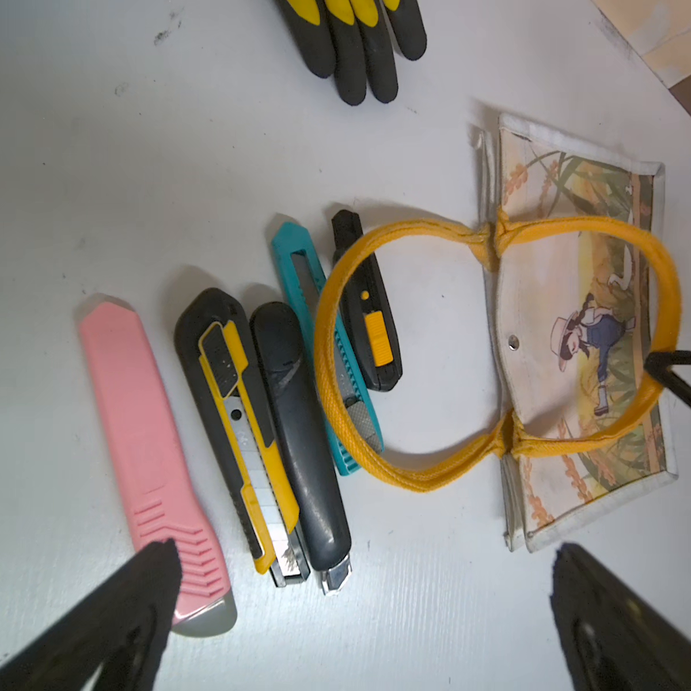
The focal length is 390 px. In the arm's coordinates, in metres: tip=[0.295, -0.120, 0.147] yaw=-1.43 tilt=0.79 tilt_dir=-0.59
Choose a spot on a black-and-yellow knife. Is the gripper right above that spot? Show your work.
Black-and-yellow knife: pixel (232, 418)
Spot straight below the gripper: (235, 472)
Error right in the image ≈ -0.002 m
Error up in the image ≈ 0.024 m
Image right, in the arm's axes = (cos(yaw), sin(yaw)) = (cos(-1.43), sin(-1.43)) = (0.140, -0.990)
Image up, in the arm's axes = (-sin(yaw), cos(yaw)) = (0.990, 0.140)
Move = error right · image right + error up · image up = -0.002 · (0.140, -0.990) + 0.024 · (0.990, 0.140) = (0.023, 0.005) m
Target = tip + move = (0.295, -0.120) + (0.023, 0.005) = (0.318, -0.115) m
Distance to move = √(0.023² + 0.005²) = 0.024 m
Lined up (within 0.02 m)? 0.024 ≥ 0.02, so no
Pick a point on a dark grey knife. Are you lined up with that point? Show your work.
Dark grey knife: pixel (298, 430)
Spot straight below the gripper: (235, 472)
Error right in the image ≈ 0.034 m
Error up in the image ≈ 0.017 m
Image right, in the arm's axes = (cos(yaw), sin(yaw)) = (cos(-1.43), sin(-1.43)) = (0.140, -0.990)
Image up, in the arm's axes = (-sin(yaw), cos(yaw)) = (0.990, 0.140)
Move = error right · image right + error up · image up = 0.034 · (0.140, -0.990) + 0.017 · (0.990, 0.140) = (0.022, -0.031) m
Target = tip + move = (0.295, -0.120) + (0.022, -0.031) = (0.317, -0.151) m
Distance to move = √(0.022² + (-0.031)²) = 0.038 m
Lined up (within 0.02 m)? 0.038 ≥ 0.02, so no
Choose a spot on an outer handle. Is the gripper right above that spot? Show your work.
Outer handle: pixel (321, 335)
Spot straight below the gripper: (235, 472)
Error right in the image ≈ 0.045 m
Error up in the image ≈ 0.065 m
Image right, in the arm's axes = (cos(yaw), sin(yaw)) = (cos(-1.43), sin(-1.43)) = (0.140, -0.990)
Image up, in the arm's axes = (-sin(yaw), cos(yaw)) = (0.990, 0.140)
Move = error right · image right + error up · image up = 0.045 · (0.140, -0.990) + 0.065 · (0.990, 0.140) = (0.071, -0.035) m
Target = tip + move = (0.295, -0.120) + (0.071, -0.035) = (0.366, -0.155) m
Distance to move = √(0.071² + (-0.035)²) = 0.079 m
Lined up (within 0.02 m)? 0.079 ≥ 0.02, so no
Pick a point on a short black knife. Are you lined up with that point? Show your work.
Short black knife: pixel (367, 312)
Spot straight below the gripper: (235, 472)
Error right in the image ≈ 0.079 m
Error up in the image ≈ 0.082 m
Image right, in the arm's axes = (cos(yaw), sin(yaw)) = (cos(-1.43), sin(-1.43)) = (0.140, -0.990)
Image up, in the arm's axes = (-sin(yaw), cos(yaw)) = (0.990, 0.140)
Move = error right · image right + error up · image up = 0.079 · (0.140, -0.990) + 0.082 · (0.990, 0.140) = (0.092, -0.067) m
Target = tip + move = (0.295, -0.120) + (0.092, -0.067) = (0.387, -0.187) m
Distance to move = √(0.092² + (-0.067)²) = 0.114 m
Lined up (within 0.02 m)? 0.114 ≥ 0.02, so no
